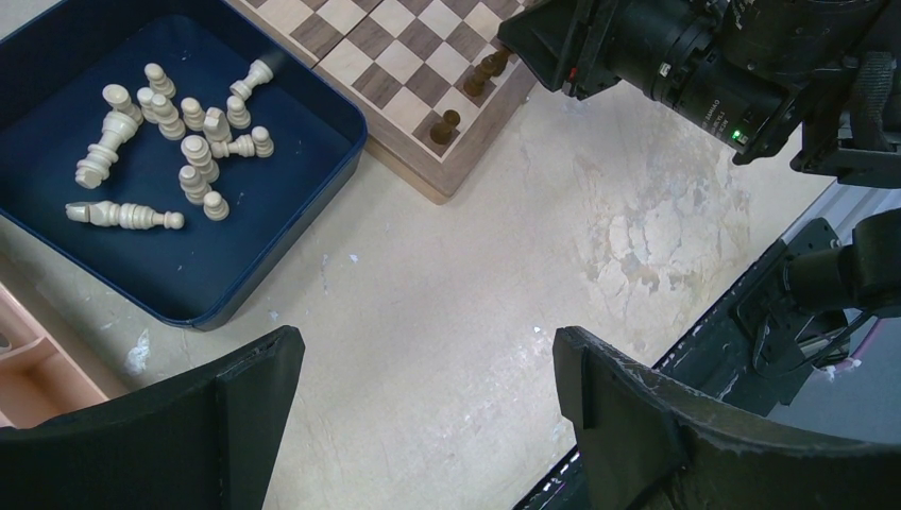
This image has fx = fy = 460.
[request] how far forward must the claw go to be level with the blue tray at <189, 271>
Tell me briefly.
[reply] Roughly 12.2 centimeters.
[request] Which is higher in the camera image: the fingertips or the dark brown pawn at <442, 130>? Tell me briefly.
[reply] The dark brown pawn at <442, 130> is higher in the camera image.
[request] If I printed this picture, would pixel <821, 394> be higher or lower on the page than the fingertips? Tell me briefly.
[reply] In the picture, pixel <821, 394> appears lower than the fingertips.
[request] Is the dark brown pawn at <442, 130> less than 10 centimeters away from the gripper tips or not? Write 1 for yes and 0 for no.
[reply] 0
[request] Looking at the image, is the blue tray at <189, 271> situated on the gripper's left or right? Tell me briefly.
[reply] Should be left.
